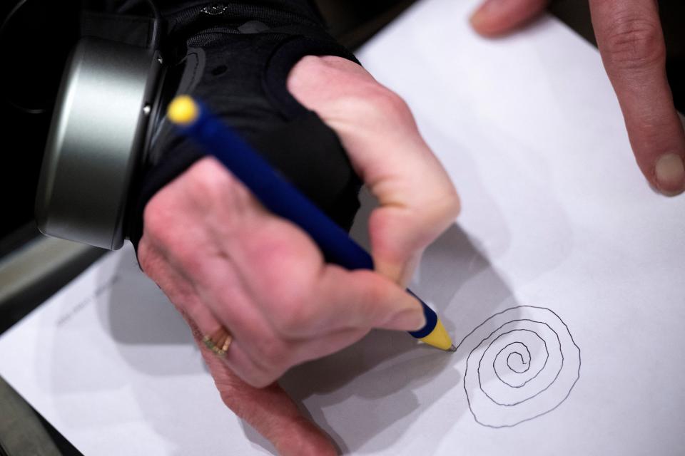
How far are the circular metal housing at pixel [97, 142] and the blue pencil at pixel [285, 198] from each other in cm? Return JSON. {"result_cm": 8.3}
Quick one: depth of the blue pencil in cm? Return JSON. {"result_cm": 28.4}
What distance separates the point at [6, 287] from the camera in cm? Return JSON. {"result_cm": 43.3}
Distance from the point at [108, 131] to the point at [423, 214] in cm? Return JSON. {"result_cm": 11.7}
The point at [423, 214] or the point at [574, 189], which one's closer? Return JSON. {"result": "point at [423, 214]"}
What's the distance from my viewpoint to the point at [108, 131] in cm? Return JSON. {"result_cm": 32.3}
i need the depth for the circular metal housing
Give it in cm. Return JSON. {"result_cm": 32.3}
